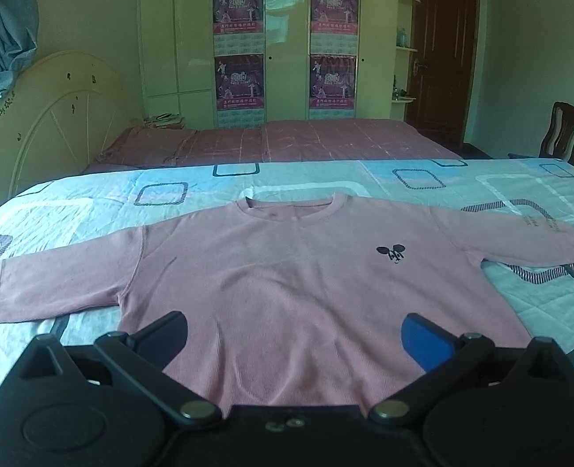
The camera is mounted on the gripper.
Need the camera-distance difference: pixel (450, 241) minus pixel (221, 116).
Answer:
-202.3 centimeters
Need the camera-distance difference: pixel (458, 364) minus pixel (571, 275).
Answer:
-32.4 centimeters
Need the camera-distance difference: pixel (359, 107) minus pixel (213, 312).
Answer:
223.7 centimeters
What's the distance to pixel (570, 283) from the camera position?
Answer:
38.3 centimeters
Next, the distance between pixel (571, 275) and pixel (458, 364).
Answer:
54.3 centimeters
